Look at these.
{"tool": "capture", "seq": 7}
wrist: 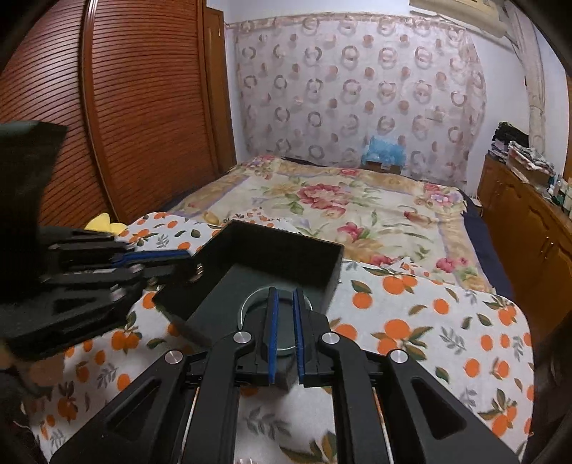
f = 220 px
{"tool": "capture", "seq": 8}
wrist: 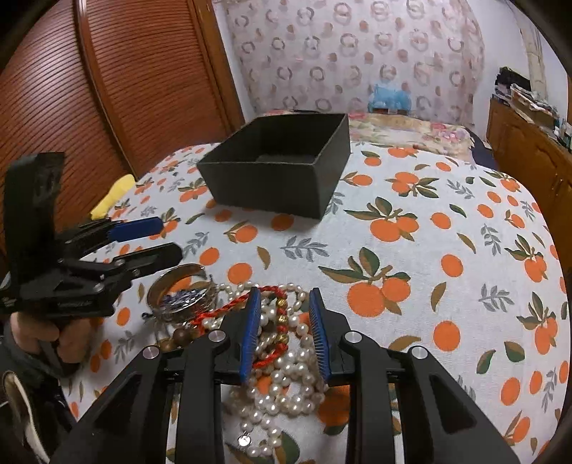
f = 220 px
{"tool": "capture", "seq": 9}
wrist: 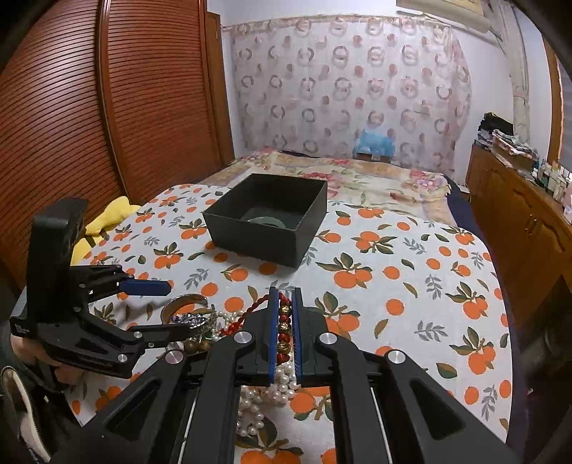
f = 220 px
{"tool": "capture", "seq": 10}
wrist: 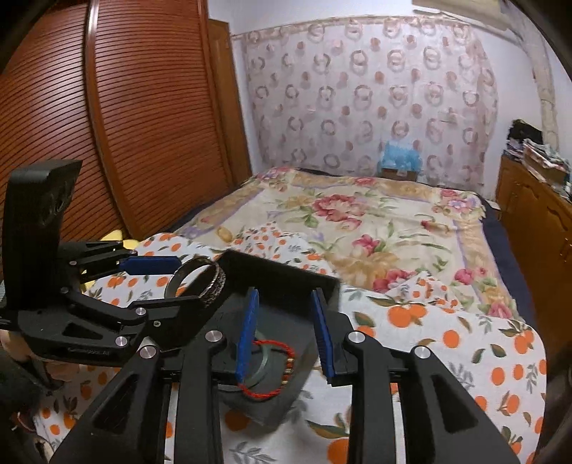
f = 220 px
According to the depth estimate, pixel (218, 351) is 71 millimetres from the camera.
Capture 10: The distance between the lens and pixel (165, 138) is 845 millimetres.
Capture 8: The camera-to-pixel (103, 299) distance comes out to 87 millimetres.
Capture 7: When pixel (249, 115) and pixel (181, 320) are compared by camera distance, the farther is pixel (249, 115).
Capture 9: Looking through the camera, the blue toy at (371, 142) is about 1743 millimetres away.
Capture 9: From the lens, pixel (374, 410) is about 43 millimetres away.
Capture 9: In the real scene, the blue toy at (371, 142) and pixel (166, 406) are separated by 2108 millimetres, point to point.
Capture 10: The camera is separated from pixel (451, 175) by 1395 millimetres.
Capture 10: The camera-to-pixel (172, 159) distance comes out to 913 millimetres.
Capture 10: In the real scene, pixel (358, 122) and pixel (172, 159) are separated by 1488 millimetres, point to point.
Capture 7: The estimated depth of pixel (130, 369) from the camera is 152 millimetres.
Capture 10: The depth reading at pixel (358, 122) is 1601 millimetres.
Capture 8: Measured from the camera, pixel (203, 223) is 225 millimetres away.
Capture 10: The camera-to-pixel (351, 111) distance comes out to 1570 millimetres.
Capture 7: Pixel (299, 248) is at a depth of 219 millimetres.
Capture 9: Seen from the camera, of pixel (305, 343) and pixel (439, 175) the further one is pixel (439, 175).
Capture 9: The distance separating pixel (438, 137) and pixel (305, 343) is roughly 2152 millimetres.
